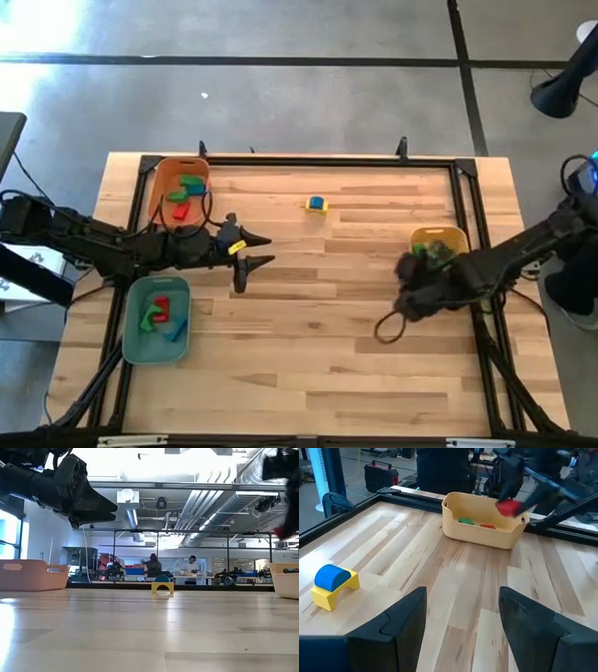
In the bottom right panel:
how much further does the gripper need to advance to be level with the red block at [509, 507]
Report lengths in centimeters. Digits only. 27.1
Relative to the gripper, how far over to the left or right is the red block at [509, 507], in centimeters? right 9.9
